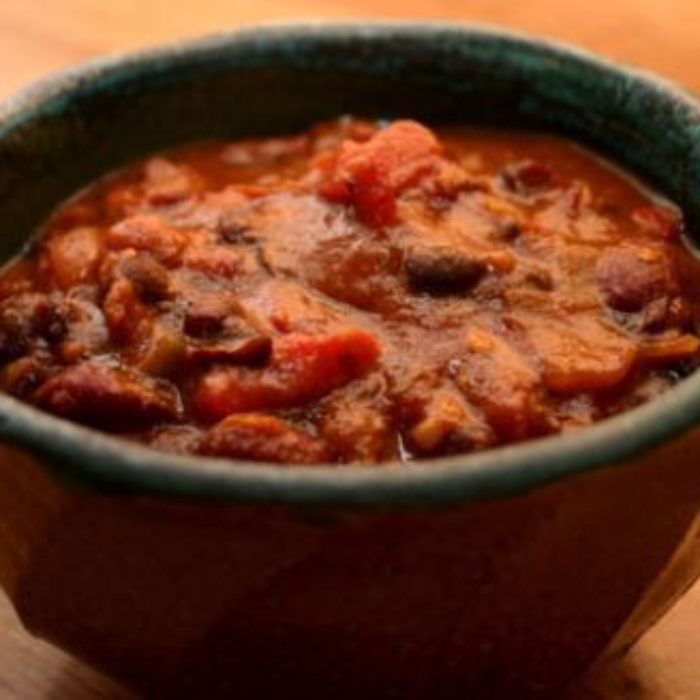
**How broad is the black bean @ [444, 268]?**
0.7 centimetres

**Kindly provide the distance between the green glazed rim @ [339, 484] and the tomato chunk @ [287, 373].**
4.7 centimetres

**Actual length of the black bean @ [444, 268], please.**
1.2 centimetres

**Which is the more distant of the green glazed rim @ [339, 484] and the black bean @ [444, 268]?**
the black bean

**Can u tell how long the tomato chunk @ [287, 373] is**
2.7 centimetres

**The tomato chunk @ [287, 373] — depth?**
30.1 centimetres

